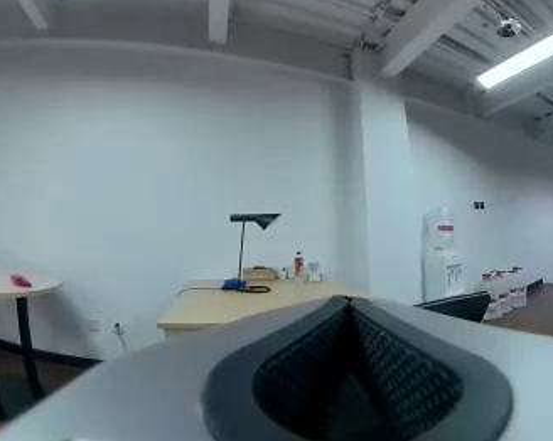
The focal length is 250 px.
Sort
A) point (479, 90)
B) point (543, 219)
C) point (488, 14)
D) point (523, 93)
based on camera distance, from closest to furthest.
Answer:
point (488, 14) < point (523, 93) < point (479, 90) < point (543, 219)

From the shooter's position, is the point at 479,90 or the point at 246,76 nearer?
the point at 246,76

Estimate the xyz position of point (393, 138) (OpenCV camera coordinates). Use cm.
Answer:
(107.4, -75.1, 207.3)

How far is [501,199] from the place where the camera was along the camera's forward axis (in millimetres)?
2636

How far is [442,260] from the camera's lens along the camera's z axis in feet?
6.791

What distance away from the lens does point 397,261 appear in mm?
2032

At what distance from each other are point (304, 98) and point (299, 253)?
1419 millimetres

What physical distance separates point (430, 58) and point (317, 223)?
7.372 feet

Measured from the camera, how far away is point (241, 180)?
2071mm

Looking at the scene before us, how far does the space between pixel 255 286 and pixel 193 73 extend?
180.8 cm

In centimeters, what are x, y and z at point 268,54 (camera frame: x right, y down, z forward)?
(-13.6, -149.7, 202.3)

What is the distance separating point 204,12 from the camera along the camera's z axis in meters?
1.873

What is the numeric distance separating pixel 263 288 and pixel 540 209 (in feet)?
15.304

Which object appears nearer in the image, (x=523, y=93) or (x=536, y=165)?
(x=523, y=93)

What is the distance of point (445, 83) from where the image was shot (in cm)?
244.8

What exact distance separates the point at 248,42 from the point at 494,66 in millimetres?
2269

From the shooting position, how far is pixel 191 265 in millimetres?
1997

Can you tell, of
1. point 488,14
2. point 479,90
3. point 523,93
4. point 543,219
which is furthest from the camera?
point 543,219

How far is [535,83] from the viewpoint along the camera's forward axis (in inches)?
66.88

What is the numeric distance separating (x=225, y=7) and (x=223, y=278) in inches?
81.69

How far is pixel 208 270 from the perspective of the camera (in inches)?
79.48

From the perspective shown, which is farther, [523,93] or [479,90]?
[479,90]

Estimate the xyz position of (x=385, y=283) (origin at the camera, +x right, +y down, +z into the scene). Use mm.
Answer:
(885, 562, 1998)
